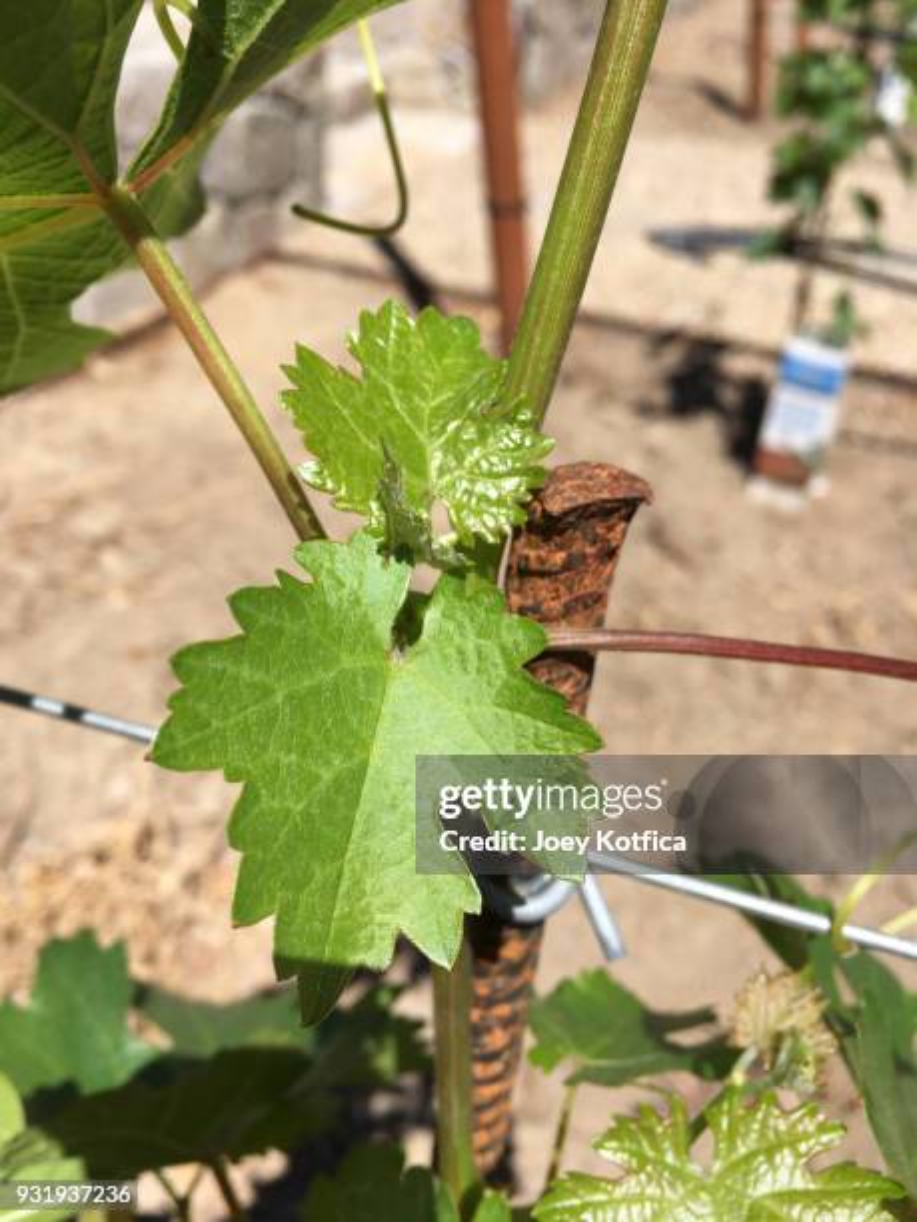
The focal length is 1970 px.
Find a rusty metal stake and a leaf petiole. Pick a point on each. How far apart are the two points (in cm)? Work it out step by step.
Rusty metal stake: at (548, 596), depth ≈ 32.6 cm
Leaf petiole: at (210, 356), depth ≈ 29.4 cm
Gap across the image ≈ 6.3 cm
Depth gap = 32.6 - 29.4 = 3.2 cm
Total distance = sqrt(gap across the image^2 + depth gap^2) = sqrt(6.3^2 + 3.2^2) = 7.1 cm
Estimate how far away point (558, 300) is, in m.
0.290
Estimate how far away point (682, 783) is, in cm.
34.6
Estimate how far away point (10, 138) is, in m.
0.287
